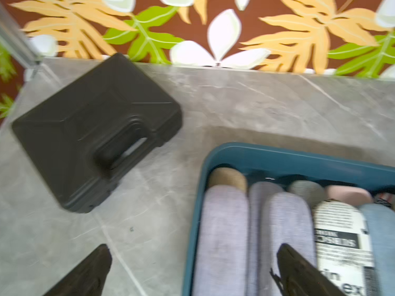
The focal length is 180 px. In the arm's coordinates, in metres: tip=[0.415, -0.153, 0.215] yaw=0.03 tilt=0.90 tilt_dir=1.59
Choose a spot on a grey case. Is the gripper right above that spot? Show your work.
Grey case: pixel (307, 188)
Where the gripper would land: (191, 247)
Offset right in the picture: about 0.179 m
Offset up in the picture: about 0.076 m
Picture right, in the arm's axes = (cos(yaw), sin(yaw)) = (cos(0.03), sin(0.03)) = (1.000, 0.030)
Picture up, in the arm's axes = (-sin(yaw), cos(yaw)) = (-0.030, 1.000)
Move = offset right * picture right + offset up * picture up = 0.179 * (1.000, 0.030) + 0.076 * (-0.030, 1.000) = (0.177, 0.081) m
New position = tip + move = (0.415, -0.153) + (0.177, 0.081) = (0.592, -0.072) m
Distance to move = sqrt(0.177^2 + 0.081^2) = 0.195 m
Lined up (within 0.02 m)? 0.195 >= 0.02, so no
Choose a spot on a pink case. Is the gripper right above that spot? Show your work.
Pink case: pixel (347, 194)
Where the gripper would land: (191, 247)
Offset right in the picture: about 0.243 m
Offset up in the picture: about 0.068 m
Picture right, in the arm's axes = (cos(yaw), sin(yaw)) = (cos(0.03), sin(0.03)) = (1.000, 0.030)
Picture up, in the arm's axes = (-sin(yaw), cos(yaw)) = (-0.030, 1.000)
Move = offset right * picture right + offset up * picture up = 0.243 * (1.000, 0.030) + 0.068 * (-0.030, 1.000) = (0.241, 0.075) m
New position = tip + move = (0.415, -0.153) + (0.241, 0.075) = (0.656, -0.078) m
Distance to move = sqrt(0.241^2 + 0.075^2) = 0.252 m
Lined up (within 0.02 m)? 0.252 >= 0.02, so no
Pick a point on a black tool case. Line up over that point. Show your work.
Black tool case: pixel (94, 130)
Where the gripper would land: (191, 247)
Offset right in the picture: about -0.151 m
Offset up in the picture: about 0.156 m
Picture right, in the arm's axes = (cos(yaw), sin(yaw)) = (cos(0.03), sin(0.03)) = (1.000, 0.030)
Picture up, in the arm's axes = (-sin(yaw), cos(yaw)) = (-0.030, 1.000)
Move = offset right * picture right + offset up * picture up = -0.151 * (1.000, 0.030) + 0.156 * (-0.030, 1.000) = (-0.156, 0.151) m
New position = tip + move = (0.415, -0.153) + (-0.156, 0.151) = (0.259, -0.002) m
Distance to move = sqrt((-0.156)^2 + 0.151^2) = 0.217 m
Lined up before moving (within 0.02 m)? 0.217 >= 0.02, so no
